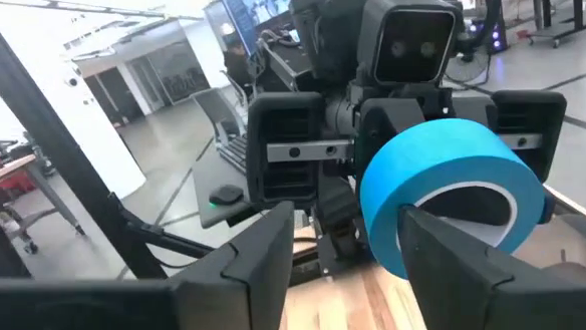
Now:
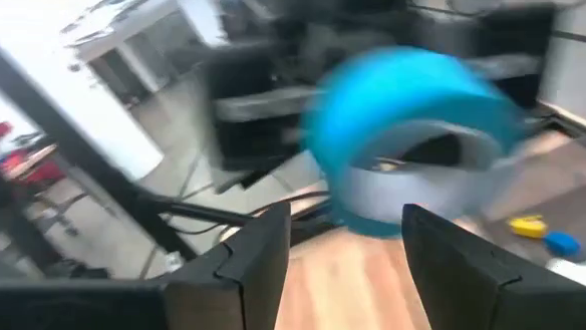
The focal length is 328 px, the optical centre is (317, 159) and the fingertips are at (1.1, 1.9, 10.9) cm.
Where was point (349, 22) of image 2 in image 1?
[384, 88]
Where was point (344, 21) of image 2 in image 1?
[380, 86]
